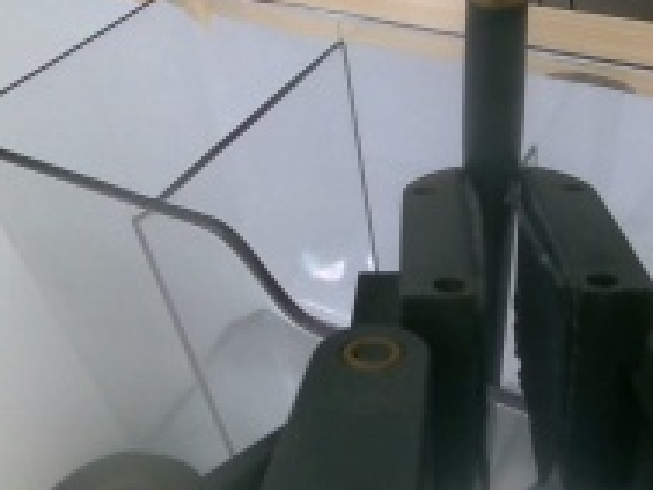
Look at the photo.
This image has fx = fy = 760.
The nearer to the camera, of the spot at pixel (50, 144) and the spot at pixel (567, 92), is the spot at pixel (567, 92).
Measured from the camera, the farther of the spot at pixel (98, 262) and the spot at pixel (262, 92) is the spot at pixel (262, 92).
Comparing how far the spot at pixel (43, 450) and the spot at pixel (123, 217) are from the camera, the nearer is the spot at pixel (123, 217).
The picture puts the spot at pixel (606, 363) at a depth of 7.3cm.
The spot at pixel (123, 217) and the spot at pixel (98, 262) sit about 2.0cm from each other.
